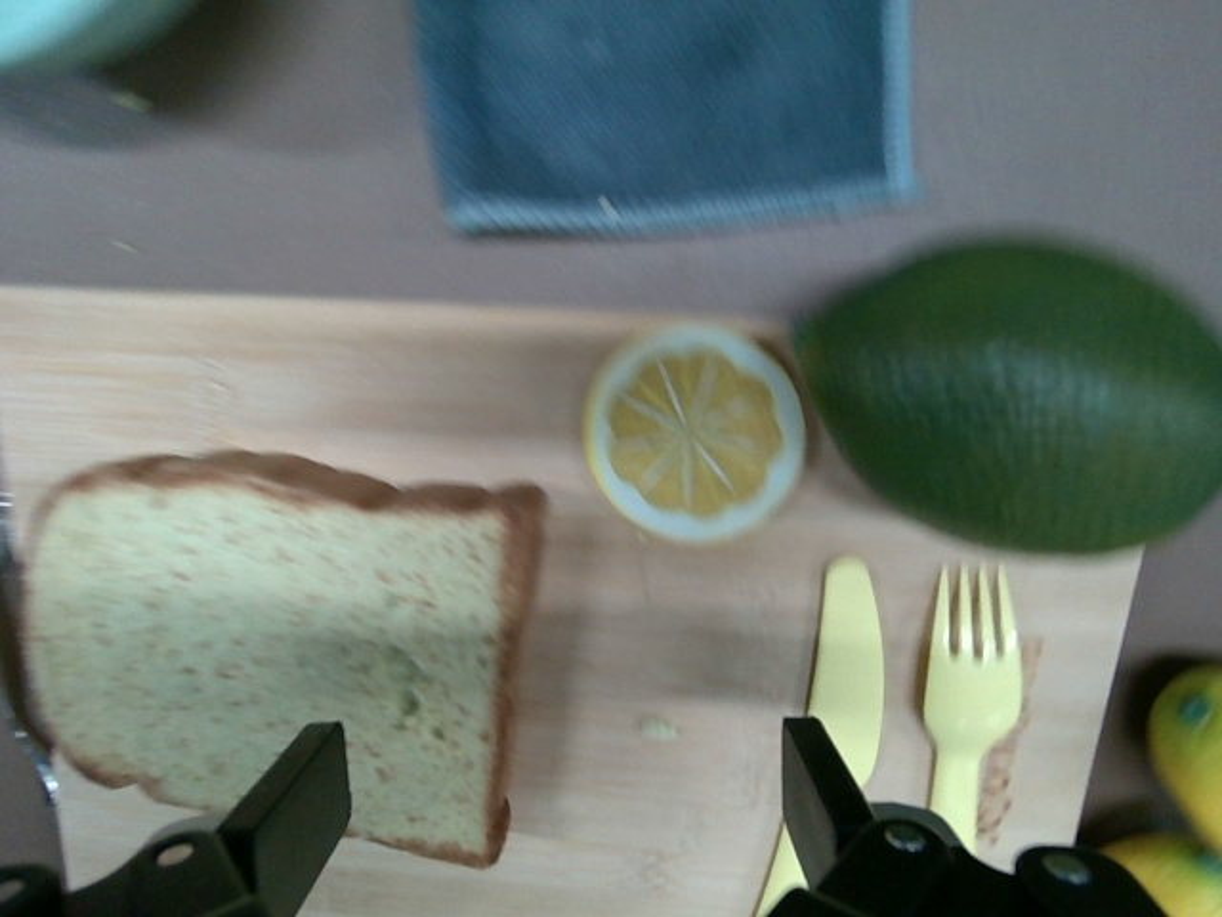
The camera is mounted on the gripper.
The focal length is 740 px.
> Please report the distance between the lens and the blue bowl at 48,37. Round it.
15 cm
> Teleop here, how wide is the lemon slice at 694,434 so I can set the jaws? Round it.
6 cm
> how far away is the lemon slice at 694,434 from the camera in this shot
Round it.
20 cm
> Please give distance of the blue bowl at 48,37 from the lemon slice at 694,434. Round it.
16 cm
